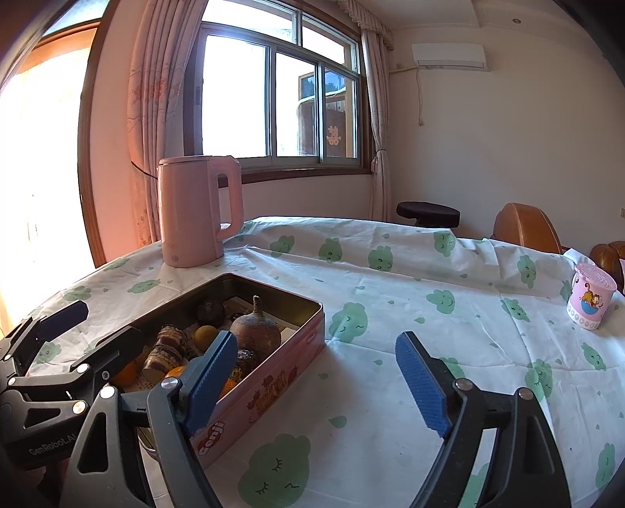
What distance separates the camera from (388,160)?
2.15 m

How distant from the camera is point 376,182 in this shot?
2.20 metres

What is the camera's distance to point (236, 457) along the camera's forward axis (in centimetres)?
12.4

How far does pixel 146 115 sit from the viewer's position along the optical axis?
0.65 meters

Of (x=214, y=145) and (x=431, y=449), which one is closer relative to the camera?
(x=431, y=449)

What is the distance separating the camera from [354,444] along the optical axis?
13.7 cm

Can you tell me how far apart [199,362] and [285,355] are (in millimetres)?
99

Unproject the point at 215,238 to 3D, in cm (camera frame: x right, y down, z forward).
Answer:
(-19.8, -6.0, 44.6)

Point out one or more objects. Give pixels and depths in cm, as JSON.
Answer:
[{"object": "tablecloth", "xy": [430, 321], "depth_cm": 26.5}]

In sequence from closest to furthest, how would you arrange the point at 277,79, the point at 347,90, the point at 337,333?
the point at 337,333 < the point at 277,79 < the point at 347,90

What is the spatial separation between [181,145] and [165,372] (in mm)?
1127

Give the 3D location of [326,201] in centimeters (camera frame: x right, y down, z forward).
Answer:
(8.8, -52.9, 183.5)

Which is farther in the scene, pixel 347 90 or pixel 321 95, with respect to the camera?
pixel 347 90

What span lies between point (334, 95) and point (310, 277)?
2099 millimetres

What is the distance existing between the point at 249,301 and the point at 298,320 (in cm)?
7.8

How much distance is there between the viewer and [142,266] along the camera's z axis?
0.40 metres

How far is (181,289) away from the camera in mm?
340

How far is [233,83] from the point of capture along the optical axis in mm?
1052
